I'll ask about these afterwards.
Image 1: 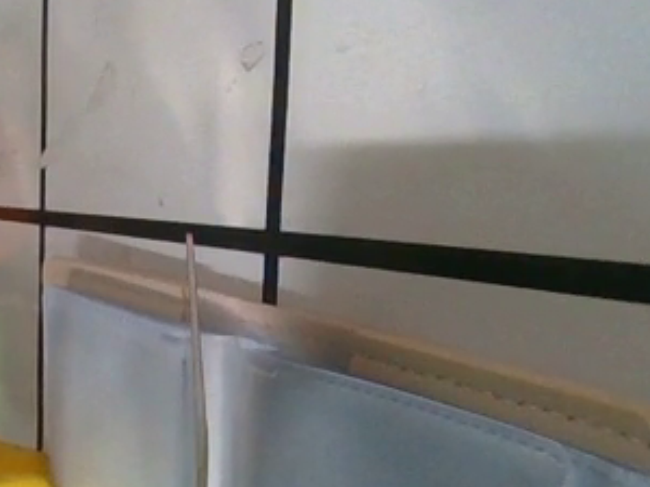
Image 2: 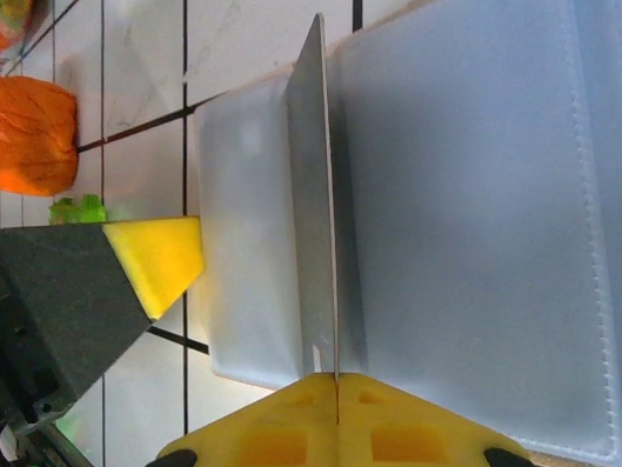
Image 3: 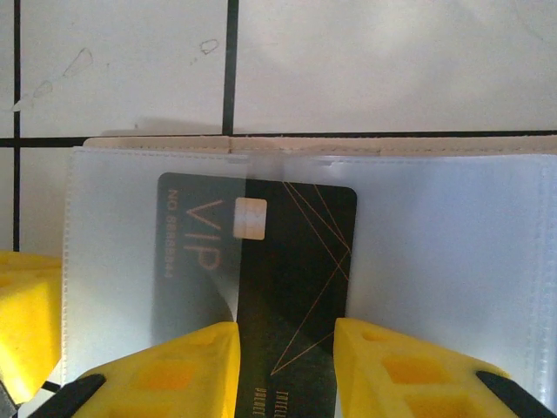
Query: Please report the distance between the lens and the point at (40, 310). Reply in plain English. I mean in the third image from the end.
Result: It's about 216 mm away.
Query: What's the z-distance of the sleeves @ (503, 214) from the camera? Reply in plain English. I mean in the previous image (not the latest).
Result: The depth is 92 mm.
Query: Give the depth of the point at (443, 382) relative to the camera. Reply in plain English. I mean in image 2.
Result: About 102 mm.
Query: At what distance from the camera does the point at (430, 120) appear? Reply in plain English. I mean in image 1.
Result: Roughly 113 mm from the viewpoint.
